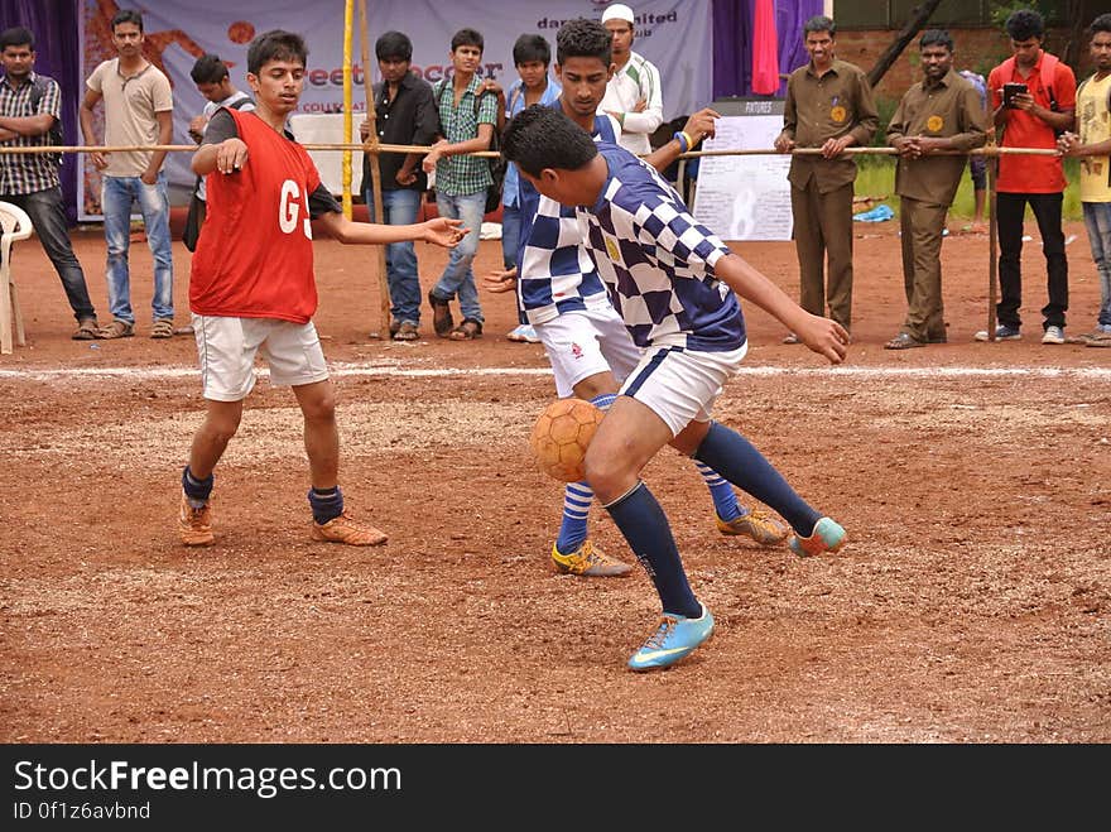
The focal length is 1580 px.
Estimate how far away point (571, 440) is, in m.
5.227
